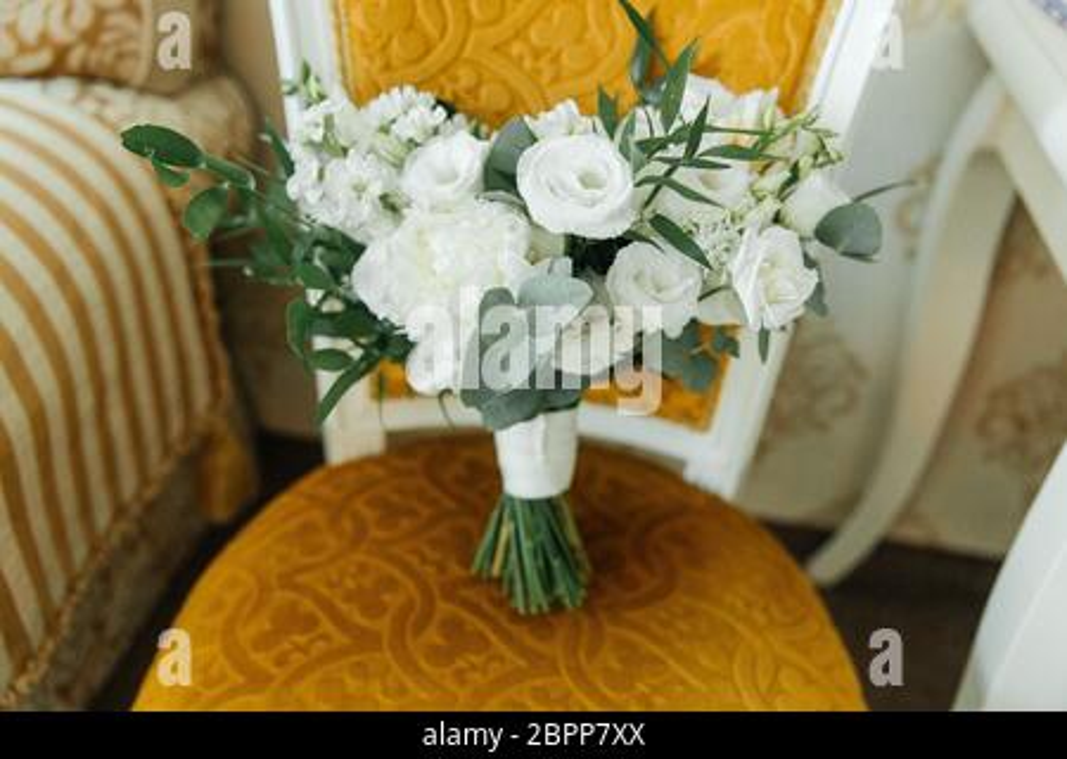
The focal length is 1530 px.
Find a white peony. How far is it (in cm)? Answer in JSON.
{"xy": [444, 264], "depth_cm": 95.5}
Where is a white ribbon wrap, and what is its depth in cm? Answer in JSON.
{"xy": [539, 456], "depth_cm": 113.7}
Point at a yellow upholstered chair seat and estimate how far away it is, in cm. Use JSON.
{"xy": [465, 643], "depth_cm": 119.5}
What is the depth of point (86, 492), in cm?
130.2
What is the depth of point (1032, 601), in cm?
113.7
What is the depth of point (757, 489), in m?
1.782
